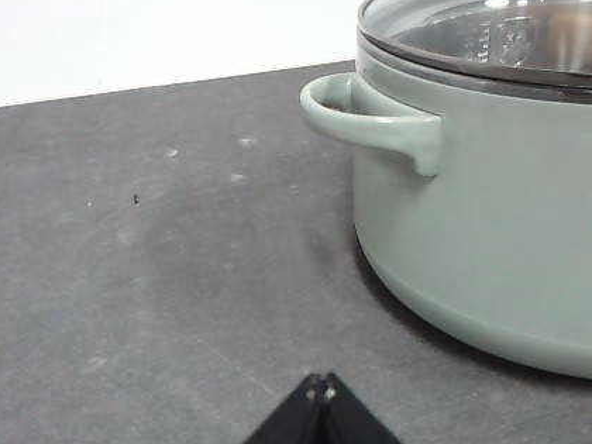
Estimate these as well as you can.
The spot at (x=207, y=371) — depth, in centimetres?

31cm, roughly.

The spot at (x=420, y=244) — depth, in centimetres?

28cm, roughly.

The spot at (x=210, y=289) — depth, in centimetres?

37cm, roughly.

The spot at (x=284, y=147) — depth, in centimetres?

55cm, roughly.

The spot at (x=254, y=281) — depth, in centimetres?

38cm, roughly.

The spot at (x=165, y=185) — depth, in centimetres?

50cm, roughly.

